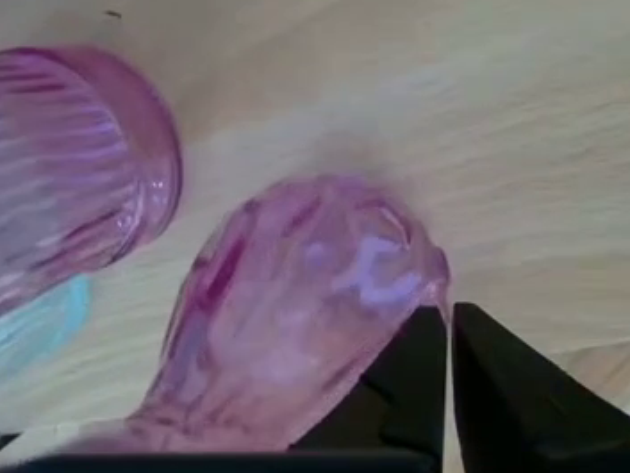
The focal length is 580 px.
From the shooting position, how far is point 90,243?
6.04 inches

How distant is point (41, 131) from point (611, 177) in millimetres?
134

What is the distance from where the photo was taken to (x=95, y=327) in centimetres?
21.9

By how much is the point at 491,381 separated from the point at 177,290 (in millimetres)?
143

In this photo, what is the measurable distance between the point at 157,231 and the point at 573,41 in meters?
0.129

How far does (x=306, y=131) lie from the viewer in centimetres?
16.1

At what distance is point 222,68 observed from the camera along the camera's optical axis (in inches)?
6.44

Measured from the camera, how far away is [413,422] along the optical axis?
62mm

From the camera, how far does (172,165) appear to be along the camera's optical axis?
173 millimetres

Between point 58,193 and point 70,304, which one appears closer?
point 58,193

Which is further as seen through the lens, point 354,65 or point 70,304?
point 70,304

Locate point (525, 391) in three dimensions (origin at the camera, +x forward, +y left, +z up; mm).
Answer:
(68, -25, -19)

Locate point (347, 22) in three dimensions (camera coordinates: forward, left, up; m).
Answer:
(0.146, -0.008, 0.054)

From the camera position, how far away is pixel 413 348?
83 millimetres

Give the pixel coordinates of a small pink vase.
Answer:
(298, 311)

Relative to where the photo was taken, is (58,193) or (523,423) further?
(58,193)

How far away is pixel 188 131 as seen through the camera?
0.175 m
